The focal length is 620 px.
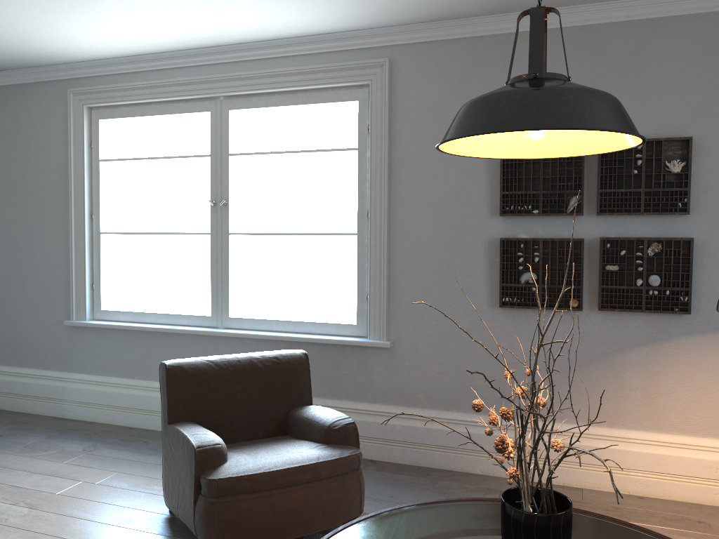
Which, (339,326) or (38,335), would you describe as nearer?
(339,326)

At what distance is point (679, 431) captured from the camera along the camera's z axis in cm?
345

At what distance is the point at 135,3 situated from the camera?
3.50 meters

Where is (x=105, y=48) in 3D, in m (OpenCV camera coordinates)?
(-1.77, -1.51, 4.33)

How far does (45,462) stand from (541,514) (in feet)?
11.4

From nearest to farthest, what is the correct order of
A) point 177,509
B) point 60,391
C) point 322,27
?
point 177,509 → point 322,27 → point 60,391

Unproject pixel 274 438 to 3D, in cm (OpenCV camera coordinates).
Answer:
(-45, 91, 328)

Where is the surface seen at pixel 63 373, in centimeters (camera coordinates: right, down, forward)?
(-234, 85, 493)

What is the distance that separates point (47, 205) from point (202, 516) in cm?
335

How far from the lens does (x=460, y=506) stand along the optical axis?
2199 mm

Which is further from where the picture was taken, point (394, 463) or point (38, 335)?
point (38, 335)

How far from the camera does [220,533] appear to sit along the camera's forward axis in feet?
8.36

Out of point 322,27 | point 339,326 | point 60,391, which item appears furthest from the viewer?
point 60,391

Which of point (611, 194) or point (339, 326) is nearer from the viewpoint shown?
point (611, 194)

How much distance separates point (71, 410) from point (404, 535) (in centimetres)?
378

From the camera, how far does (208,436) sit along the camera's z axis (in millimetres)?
2754

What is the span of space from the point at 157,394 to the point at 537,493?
139 inches

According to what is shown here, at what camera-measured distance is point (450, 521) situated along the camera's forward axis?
81.8 inches

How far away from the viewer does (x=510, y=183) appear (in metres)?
3.69

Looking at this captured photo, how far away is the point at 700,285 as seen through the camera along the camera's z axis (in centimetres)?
338

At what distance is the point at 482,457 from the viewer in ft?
12.4

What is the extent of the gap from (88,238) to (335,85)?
230 centimetres

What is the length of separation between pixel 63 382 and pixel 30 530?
2.07m
